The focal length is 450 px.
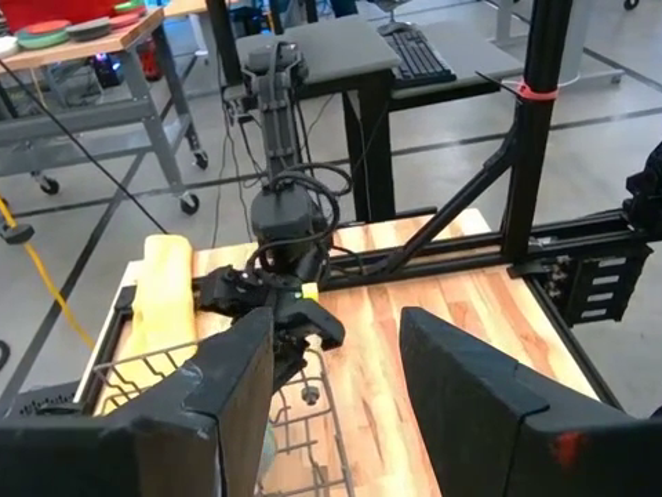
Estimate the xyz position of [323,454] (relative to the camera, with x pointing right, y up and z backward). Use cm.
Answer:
(-1.1, -27.4, -58.9)

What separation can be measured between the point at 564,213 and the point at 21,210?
140.95 inches

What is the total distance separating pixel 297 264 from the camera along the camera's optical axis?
0.48 m

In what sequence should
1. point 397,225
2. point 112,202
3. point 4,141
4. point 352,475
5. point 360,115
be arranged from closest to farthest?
point 352,475
point 397,225
point 360,115
point 4,141
point 112,202

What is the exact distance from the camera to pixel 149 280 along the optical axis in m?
0.87

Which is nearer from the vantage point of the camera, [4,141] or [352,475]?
[352,475]

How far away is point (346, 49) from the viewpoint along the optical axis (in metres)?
1.34

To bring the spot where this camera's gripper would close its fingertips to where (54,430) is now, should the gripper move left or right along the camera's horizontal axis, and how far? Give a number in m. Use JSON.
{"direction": "left", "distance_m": 0.024}

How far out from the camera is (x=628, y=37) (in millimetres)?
4358

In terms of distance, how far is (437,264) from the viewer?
33.37 inches

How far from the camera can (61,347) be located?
6.526 feet

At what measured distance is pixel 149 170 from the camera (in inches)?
131.85

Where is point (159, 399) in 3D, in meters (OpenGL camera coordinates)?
(-0.024, -0.021, -0.060)

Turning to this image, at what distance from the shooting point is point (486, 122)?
3.26 meters

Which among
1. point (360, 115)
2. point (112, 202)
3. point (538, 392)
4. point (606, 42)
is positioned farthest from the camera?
point (606, 42)

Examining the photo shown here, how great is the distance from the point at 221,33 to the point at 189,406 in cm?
125.4

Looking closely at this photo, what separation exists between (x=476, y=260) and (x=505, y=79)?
1.963ft

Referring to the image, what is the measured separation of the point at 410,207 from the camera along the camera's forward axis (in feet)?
8.24

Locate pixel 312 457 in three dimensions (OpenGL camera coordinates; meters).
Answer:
(-0.025, -0.276, -0.586)

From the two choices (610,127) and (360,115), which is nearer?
(360,115)

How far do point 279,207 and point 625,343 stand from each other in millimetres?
1673

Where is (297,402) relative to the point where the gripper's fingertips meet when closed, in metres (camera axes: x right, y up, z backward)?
(-0.053, -0.206, -0.543)

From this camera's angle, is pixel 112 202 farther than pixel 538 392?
Yes

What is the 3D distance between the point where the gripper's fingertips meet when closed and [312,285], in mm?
378

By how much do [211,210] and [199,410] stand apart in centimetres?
278.7

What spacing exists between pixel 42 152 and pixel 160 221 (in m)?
0.89

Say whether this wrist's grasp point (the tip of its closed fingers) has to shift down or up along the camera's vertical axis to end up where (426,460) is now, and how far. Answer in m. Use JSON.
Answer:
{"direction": "down", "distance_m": 0.249}
